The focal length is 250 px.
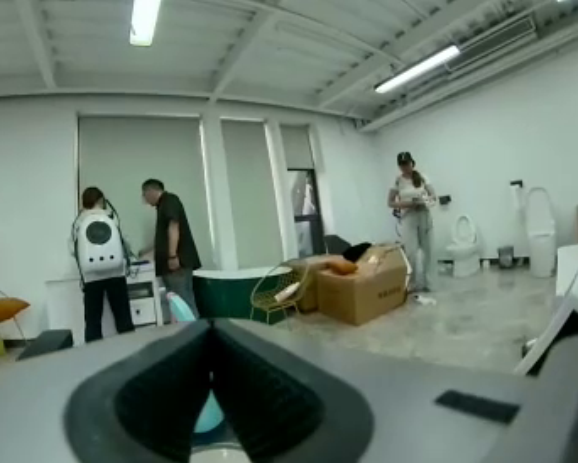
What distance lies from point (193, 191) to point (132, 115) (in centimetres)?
119.5

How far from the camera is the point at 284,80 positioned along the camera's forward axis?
306.5cm

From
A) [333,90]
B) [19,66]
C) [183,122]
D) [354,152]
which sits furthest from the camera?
[354,152]

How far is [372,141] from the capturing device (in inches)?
190.97

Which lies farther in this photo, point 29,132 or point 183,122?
point 183,122

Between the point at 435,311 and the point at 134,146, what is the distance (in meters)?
3.601

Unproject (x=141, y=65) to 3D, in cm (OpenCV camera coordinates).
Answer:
(-145.5, -175.7, 200.2)

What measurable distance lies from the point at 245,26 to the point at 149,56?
102.9 centimetres

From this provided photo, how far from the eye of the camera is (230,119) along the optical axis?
315.5 cm

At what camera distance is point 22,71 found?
1.327 metres

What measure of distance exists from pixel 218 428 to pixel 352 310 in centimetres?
228.7

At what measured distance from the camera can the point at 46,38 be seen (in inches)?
42.87

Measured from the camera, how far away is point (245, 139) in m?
3.318

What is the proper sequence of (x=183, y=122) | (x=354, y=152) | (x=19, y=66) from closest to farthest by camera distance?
(x=19, y=66) < (x=183, y=122) < (x=354, y=152)

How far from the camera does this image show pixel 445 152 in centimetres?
390.1

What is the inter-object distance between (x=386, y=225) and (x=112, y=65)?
485.4 cm

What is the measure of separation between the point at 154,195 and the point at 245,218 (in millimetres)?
1390

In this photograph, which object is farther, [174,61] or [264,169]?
[264,169]

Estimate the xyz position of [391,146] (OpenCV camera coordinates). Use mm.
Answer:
(1899, -1476, 4562)

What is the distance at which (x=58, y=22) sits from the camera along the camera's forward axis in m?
1.061

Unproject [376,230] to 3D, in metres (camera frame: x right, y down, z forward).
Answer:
(1.513, 0.001, 4.590)

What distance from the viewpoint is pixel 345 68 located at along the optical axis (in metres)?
3.007
